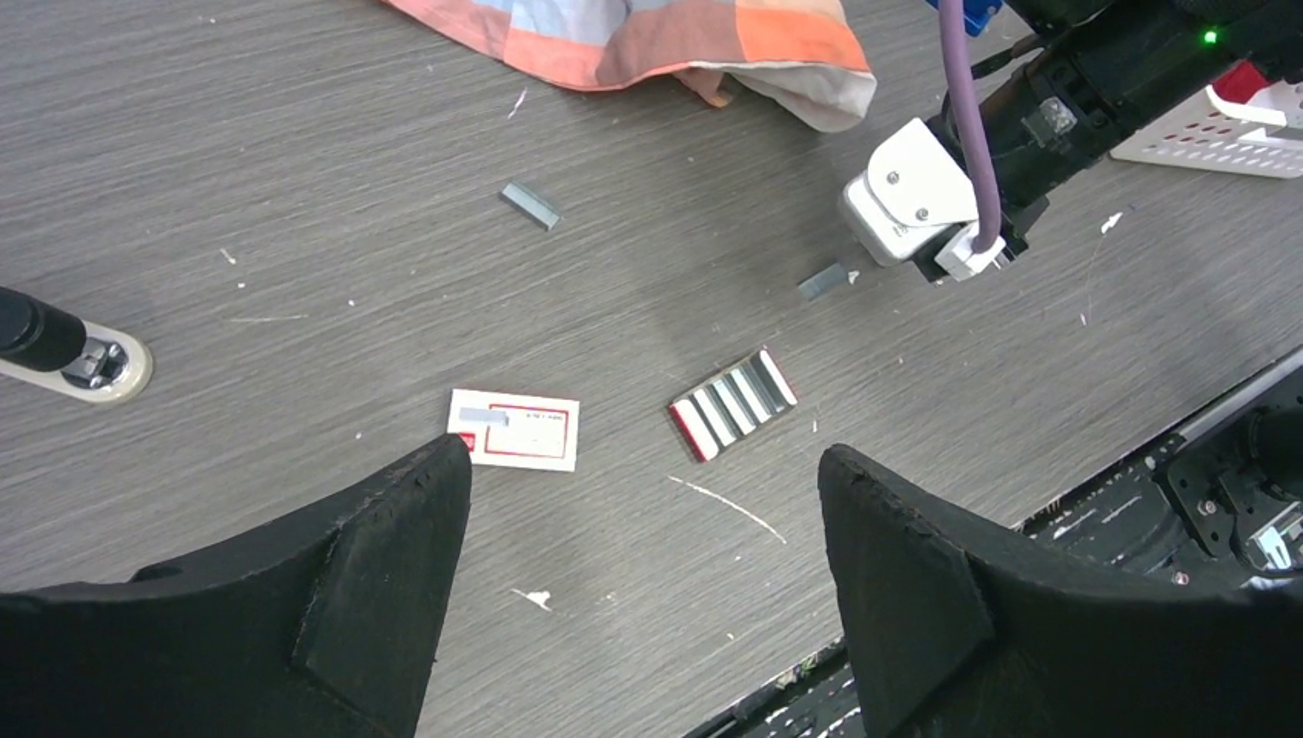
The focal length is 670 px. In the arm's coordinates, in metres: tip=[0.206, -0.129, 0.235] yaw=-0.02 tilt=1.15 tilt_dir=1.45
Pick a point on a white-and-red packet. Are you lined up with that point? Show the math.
White-and-red packet: pixel (515, 428)
Spot straight below the gripper: (551, 512)
Offset right in the image ≈ -0.022 m
Offset up in the image ≈ 0.044 m
Image right, in the arm's axes = (cos(yaw), sin(yaw)) = (cos(-0.02), sin(-0.02)) = (1.000, -0.020)
Image up, in the arm's axes = (-sin(yaw), cos(yaw)) = (0.020, 1.000)
Move = offset right × image right + offset up × image up = -0.022 × (1.000, -0.020) + 0.044 × (0.020, 1.000) = (-0.021, 0.044) m
New position = tip + move = (0.206, -0.129) + (-0.021, 0.044) = (0.185, -0.085) m
Distance to move = √((-0.021)² + 0.044²) = 0.049 m
Lined up (within 0.02 m)? 0.049 ≥ 0.02, so no
